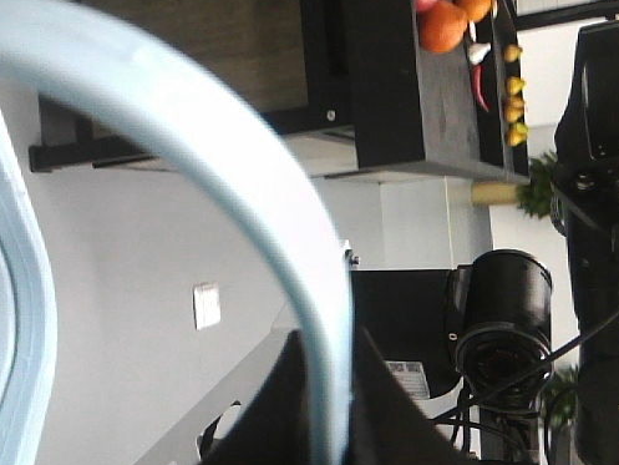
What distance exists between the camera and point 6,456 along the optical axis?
254mm

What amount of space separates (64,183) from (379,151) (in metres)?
0.73

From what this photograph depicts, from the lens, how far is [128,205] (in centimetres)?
145.5

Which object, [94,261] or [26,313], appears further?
[94,261]

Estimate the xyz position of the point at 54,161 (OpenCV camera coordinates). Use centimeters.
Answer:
(-50.7, -14.1, 123.7)

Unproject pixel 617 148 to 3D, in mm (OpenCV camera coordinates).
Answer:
(176, -48, 349)

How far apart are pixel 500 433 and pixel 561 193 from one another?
7.28 inches

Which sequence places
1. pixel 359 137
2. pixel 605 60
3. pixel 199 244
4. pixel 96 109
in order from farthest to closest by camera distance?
pixel 199 244
pixel 359 137
pixel 605 60
pixel 96 109

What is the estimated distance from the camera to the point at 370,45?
890mm

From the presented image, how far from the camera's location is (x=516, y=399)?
43.8 centimetres

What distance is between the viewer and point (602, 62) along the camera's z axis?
35.3 cm

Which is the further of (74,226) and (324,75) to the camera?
(74,226)

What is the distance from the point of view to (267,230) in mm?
77

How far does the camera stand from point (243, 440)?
0.08 meters

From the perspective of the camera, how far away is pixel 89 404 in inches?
51.34

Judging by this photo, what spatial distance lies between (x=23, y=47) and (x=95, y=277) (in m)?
1.35

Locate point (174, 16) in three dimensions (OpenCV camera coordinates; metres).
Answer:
(-0.242, -0.388, 1.105)

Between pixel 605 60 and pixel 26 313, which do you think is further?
pixel 605 60

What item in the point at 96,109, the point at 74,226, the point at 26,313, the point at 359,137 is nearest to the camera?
the point at 96,109

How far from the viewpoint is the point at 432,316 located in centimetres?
49.1

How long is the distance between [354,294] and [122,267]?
100.7 centimetres

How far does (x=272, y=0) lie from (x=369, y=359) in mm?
1007
